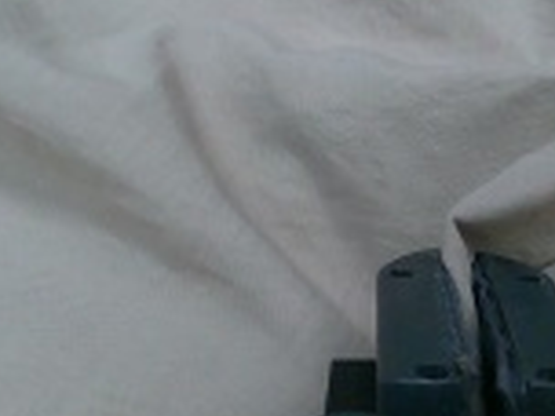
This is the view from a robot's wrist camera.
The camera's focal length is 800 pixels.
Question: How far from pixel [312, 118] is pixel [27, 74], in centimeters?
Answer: 4.2 cm.

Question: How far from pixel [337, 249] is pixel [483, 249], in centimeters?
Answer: 1.8 cm.

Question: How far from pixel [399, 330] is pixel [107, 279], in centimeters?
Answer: 3.8 cm.

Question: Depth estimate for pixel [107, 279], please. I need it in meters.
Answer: 0.099 m.

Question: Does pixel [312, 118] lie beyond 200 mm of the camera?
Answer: No.

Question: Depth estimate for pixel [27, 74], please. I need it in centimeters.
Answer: 12.0 cm.

